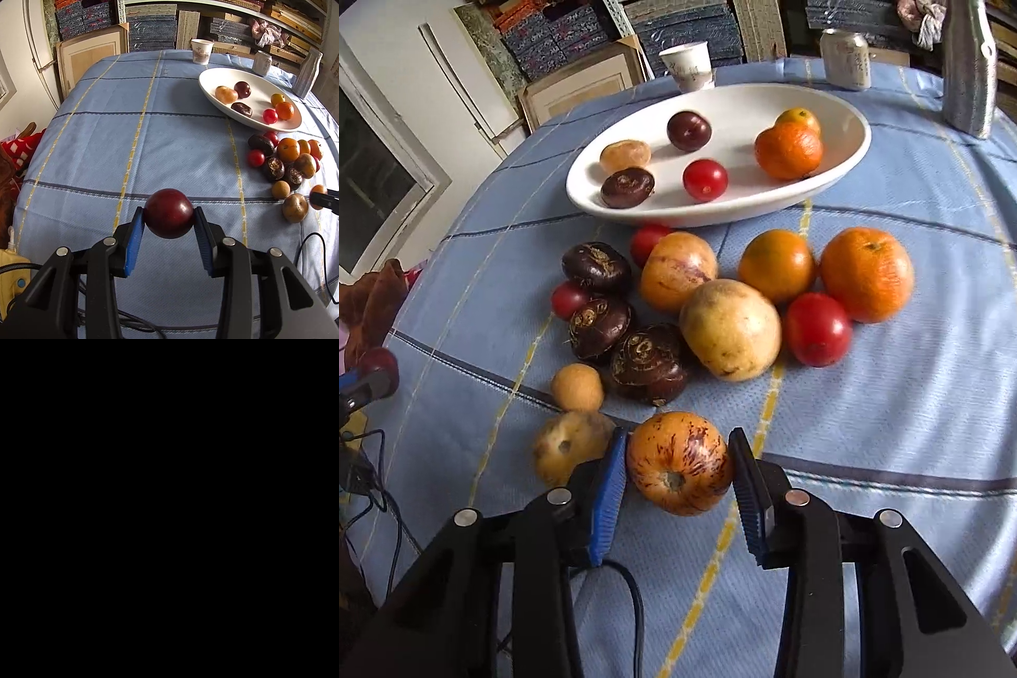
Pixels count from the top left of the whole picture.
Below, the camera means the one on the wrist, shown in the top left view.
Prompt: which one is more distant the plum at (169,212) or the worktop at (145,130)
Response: the worktop

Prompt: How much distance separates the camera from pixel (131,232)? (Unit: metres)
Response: about 0.087 metres

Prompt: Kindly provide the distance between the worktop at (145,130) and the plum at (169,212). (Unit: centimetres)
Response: about 18.5 centimetres

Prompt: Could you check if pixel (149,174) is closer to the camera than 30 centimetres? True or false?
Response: true

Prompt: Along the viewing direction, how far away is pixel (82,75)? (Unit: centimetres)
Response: about 102.6 centimetres

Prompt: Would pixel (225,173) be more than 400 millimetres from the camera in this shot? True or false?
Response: false

